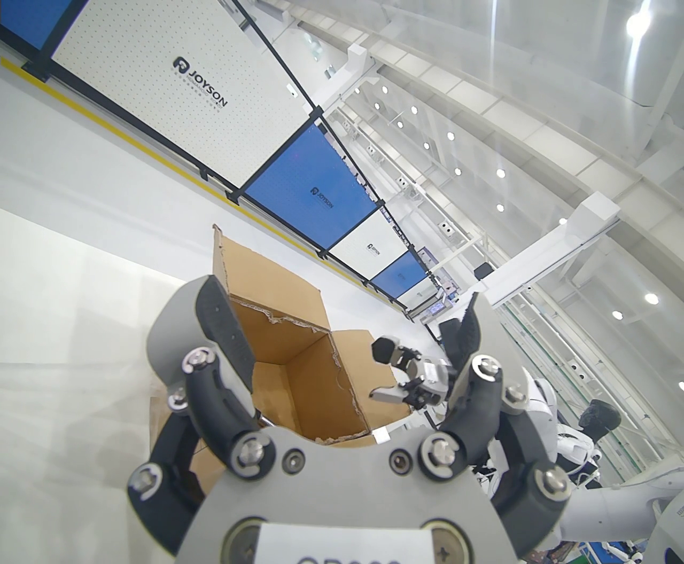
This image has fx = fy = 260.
Given the point at (219, 78) and the point at (315, 292), return the one farther from the camera. Answer: point at (219, 78)
If I'm looking through this camera, how far away is the box @ (298, 369) (centimetres)? Round it. Digits only. Answer: 62
What is the depth value of the point at (214, 148) (centimetres)? Round it. Digits only. Answer: 200
Relative to the camera, is the point at (123, 305) farther off than the point at (306, 240)? Answer: No
Which has the larger distance to the camera, the point at (359, 205) or the point at (96, 272)? Answer: point at (359, 205)
I'd like to know the distance between the point at (214, 148) and the box @ (298, 369). Use centimetres. Round it. Digits only. Answer: 212
